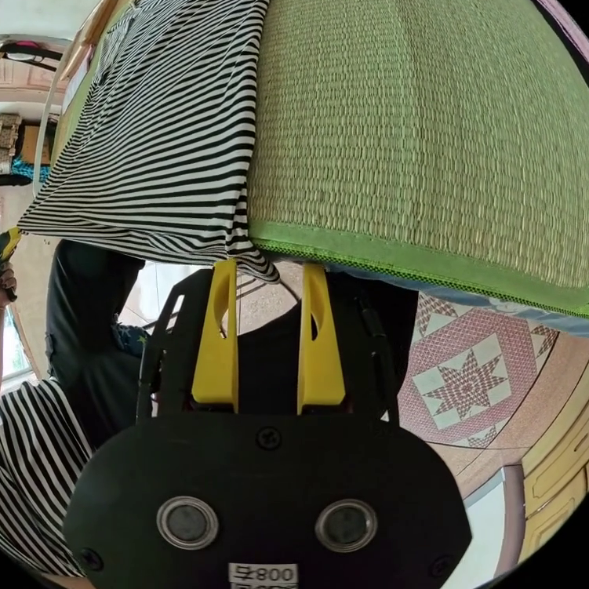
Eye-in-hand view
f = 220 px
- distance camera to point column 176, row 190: 17 centimeters
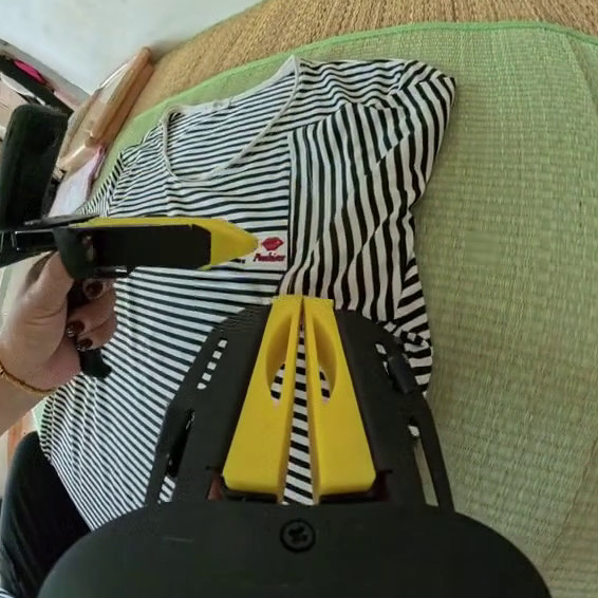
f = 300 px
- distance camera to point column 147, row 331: 36 centimeters
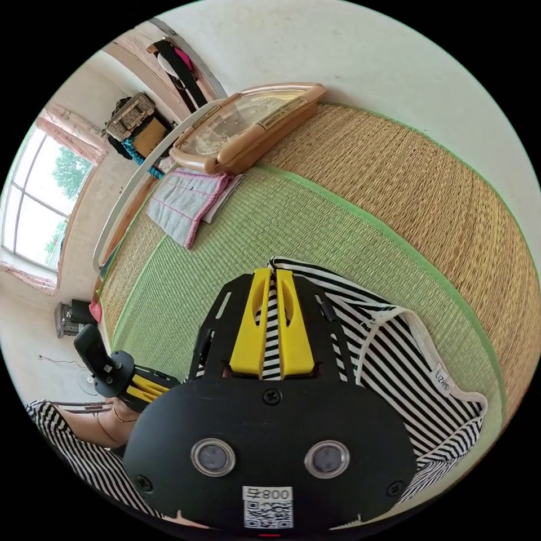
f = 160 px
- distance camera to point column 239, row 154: 24 centimeters
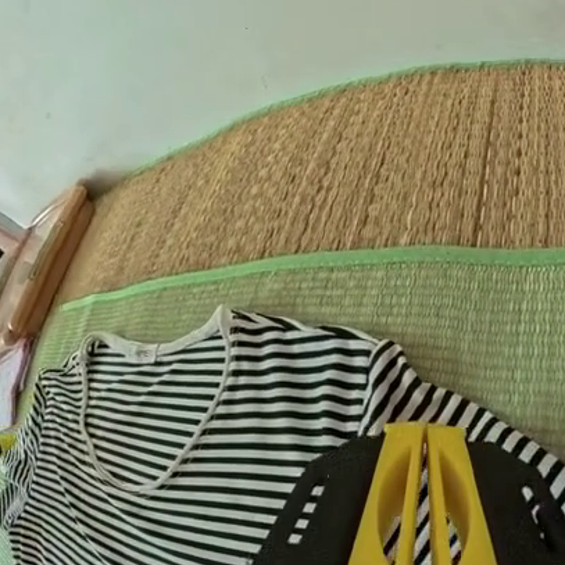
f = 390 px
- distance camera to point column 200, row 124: 70 centimeters
